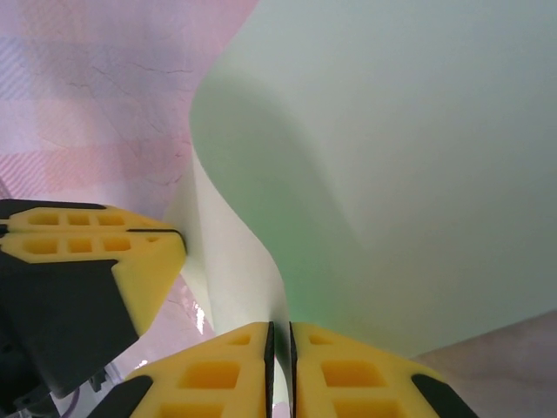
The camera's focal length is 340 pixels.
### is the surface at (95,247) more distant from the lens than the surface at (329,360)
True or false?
true

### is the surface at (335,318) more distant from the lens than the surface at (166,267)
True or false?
false

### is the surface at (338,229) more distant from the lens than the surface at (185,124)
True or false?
false

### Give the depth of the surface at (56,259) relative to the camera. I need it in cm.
about 11.0 cm

